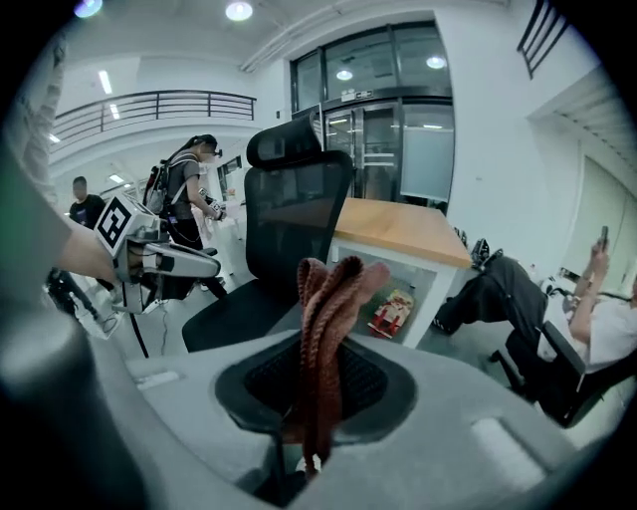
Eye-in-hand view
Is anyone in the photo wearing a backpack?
Yes, a standing person on the left is wearing a backpack.
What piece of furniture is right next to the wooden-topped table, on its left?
A black mesh office chair
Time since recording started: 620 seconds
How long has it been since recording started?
620 seconds
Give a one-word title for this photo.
Workspace
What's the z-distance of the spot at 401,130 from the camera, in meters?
Approx. 1.97 m
